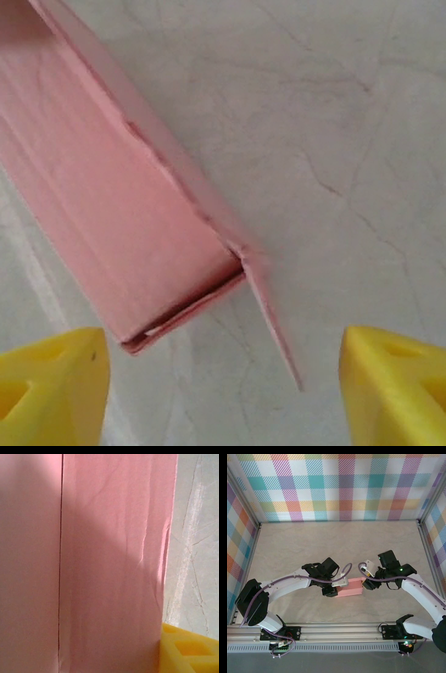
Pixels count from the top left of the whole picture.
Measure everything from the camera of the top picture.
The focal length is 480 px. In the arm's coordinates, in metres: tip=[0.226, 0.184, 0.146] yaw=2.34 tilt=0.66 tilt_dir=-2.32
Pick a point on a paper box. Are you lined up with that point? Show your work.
Paper box: at (77, 148)
Where the gripper would land if lowered straight down: (235, 303)
Error right in the picture ≈ -0.043 m
Error up in the picture ≈ 0.050 m
Picture right, in the arm's axes = (cos(yaw), sin(yaw)) = (cos(2.34), sin(2.34)) = (-0.696, 0.718)
Picture up, in the arm's axes = (-sin(yaw), cos(yaw)) = (-0.718, -0.696)
Move = error right × picture right + error up × picture up = -0.043 × (-0.696, 0.718) + 0.050 × (-0.718, -0.696) = (-0.006, -0.066) m
Target = tip + move = (0.226, 0.184) + (-0.006, -0.066) = (0.220, 0.118) m
Distance to move = √((-0.006)² + (-0.066)²) = 0.066 m
Lined up (within 0.02 m)? 0.066 ≥ 0.02, so no
